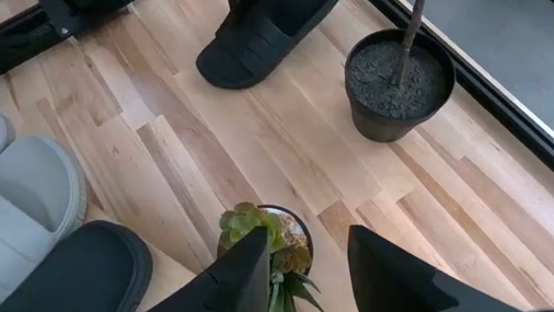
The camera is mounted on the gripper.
The arm's lateral step to align the jaws with the grey slide at 1,212 is 22.6cm to the left.
The horizontal offset in the image from the tool tip to the black slide at 91,277 is 15.4cm to the left.
Per the wrist feed, pointing the jaws at the black slide at 91,277 needs a move down.
The axial distance from the jaws to the black slide at 91,277 is 13.0cm.
